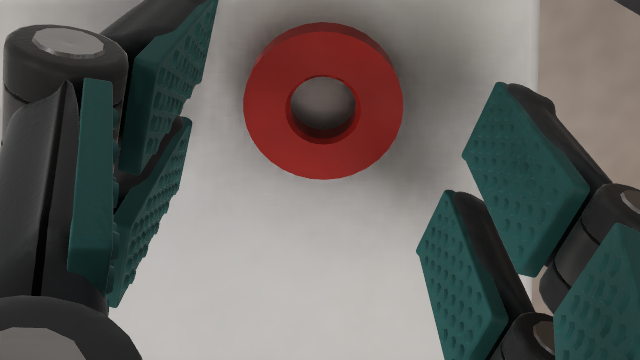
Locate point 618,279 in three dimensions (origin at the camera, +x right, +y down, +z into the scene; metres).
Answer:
(0.039, 0.013, 0.078)

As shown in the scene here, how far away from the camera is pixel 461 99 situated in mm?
154

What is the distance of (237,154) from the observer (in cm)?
16.3

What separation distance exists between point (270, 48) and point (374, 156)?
38mm

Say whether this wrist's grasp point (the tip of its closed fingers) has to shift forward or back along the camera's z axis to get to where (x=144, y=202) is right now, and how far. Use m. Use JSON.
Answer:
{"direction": "back", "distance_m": 0.021}

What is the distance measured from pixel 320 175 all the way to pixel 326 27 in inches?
1.53

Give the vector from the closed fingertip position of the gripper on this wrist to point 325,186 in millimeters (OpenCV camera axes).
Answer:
(0, 5, 39)

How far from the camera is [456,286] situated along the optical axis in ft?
0.415

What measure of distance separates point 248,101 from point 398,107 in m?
0.037

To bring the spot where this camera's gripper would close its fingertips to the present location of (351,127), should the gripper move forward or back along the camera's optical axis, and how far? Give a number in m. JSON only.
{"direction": "forward", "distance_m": 0.022}

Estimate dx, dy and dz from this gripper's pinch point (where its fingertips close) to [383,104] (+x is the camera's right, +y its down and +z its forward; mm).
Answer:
(14, -16, 17)

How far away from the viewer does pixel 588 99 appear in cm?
94.1

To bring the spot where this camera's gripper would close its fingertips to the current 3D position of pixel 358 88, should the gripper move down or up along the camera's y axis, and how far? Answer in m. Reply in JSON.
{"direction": "up", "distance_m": 0.020}

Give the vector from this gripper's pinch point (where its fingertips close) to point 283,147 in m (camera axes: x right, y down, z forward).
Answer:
(-0.011, -0.006, 0.024)

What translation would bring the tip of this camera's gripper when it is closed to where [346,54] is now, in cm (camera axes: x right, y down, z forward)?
(0.4, -2.7, 1.1)

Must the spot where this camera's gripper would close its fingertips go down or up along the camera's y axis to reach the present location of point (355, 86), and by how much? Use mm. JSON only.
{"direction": "up", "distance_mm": 20}

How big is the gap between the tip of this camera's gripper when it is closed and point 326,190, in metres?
0.040

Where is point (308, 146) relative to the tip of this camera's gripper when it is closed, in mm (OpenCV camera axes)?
(-5, -6, 24)

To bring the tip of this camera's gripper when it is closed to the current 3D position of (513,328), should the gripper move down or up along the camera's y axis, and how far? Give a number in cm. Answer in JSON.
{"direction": "down", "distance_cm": 3.0}

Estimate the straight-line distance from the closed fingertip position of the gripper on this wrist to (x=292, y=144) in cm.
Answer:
2.6
